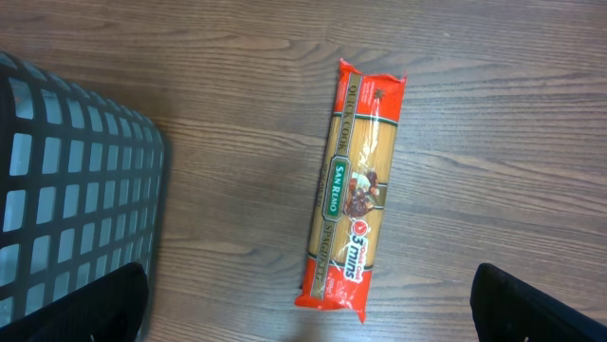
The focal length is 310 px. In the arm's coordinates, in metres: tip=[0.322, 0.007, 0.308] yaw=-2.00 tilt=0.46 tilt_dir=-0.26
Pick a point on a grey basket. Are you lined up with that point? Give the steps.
Grey basket: at (82, 146)
Where the gripper would land: (324, 199)
Gap right in the picture ≈ -0.191 m
Gap up in the picture ≈ 0.054 m
Picture right, in the arm's axes = (cos(yaw), sin(yaw)) = (cos(-2.00), sin(-2.00)) = (-0.416, -0.909)
Picture up, in the arm's axes = (-sin(yaw), cos(yaw)) = (0.909, -0.416)
Move = gap right · picture right + gap up · picture up = -0.191 · (-0.416, -0.909) + 0.054 · (0.909, -0.416) = (0.129, 0.151) m
Target = tip + move = (0.322, 0.007) + (0.129, 0.151) = (0.451, 0.158) m
Length of the move = √(0.129² + 0.151²) = 0.199 m
Lined up (within 0.02 m)? 0.199 ≥ 0.02, so no
